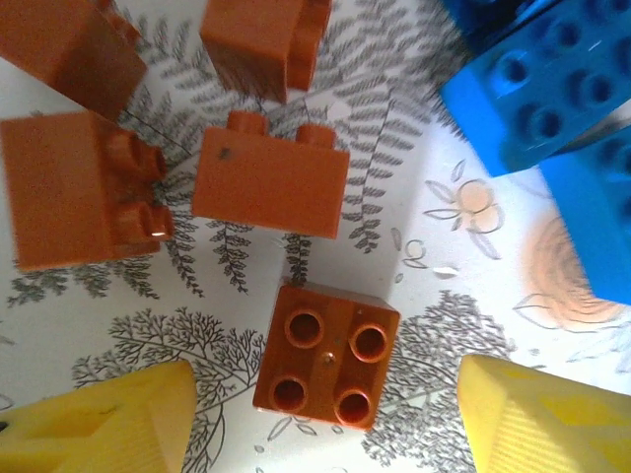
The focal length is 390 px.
Relative to the camera, pixel (x=225, y=85) sits at a depth of 10.9 cm.
Seen from the camera, the desk @ (x=434, y=246) lies at a depth of 11.7 cm.
Looking through the camera, the orange-brown brick @ (x=327, y=357) is about 9.2 cm away.
Checking pixel (x=588, y=365) against pixel (x=512, y=103), the one with less depth is pixel (x=512, y=103).
